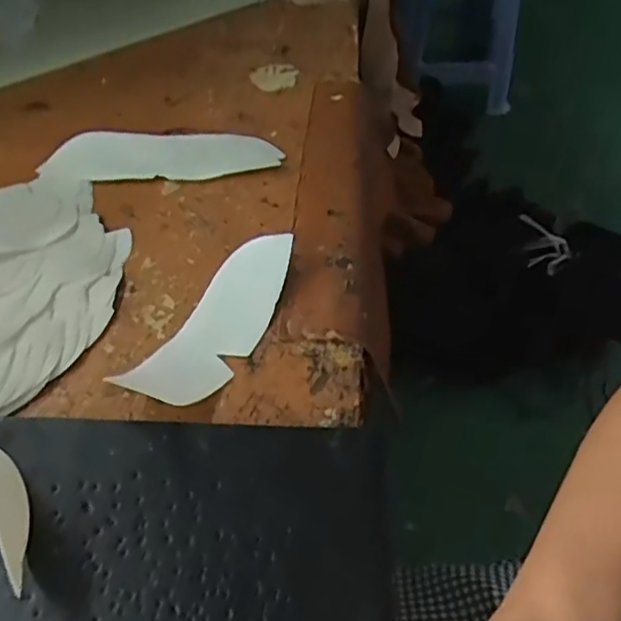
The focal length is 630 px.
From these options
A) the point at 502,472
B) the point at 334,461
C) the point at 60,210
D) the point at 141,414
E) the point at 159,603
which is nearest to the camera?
the point at 159,603

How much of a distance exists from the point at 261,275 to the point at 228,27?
0.43 metres

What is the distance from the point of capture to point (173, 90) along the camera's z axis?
0.64 m

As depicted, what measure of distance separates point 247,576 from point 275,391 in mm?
127

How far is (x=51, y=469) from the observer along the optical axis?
14.54 inches

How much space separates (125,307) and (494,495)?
0.78 meters

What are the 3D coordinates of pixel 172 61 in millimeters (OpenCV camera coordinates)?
(-147, -265, 673)

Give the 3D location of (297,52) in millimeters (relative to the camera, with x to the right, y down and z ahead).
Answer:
(-14, -279, 682)

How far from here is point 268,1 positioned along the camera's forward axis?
758 millimetres

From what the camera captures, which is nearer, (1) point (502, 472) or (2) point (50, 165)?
(2) point (50, 165)

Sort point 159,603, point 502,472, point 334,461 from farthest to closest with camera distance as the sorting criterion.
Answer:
1. point 502,472
2. point 334,461
3. point 159,603

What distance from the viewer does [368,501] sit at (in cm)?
34.6

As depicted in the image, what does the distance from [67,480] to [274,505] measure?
4.79 inches

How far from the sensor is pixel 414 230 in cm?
124.9

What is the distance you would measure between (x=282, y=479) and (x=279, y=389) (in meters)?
0.07

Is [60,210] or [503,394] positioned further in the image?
[503,394]

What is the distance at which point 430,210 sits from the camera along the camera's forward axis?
130.0cm

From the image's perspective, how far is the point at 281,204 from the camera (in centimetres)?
54.2

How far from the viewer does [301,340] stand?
1.473ft

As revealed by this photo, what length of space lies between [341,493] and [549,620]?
0.14 meters

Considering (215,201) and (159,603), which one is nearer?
(159,603)

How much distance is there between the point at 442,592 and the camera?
450 millimetres

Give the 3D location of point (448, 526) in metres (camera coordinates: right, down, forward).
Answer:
(0.226, 0.355, 1.037)
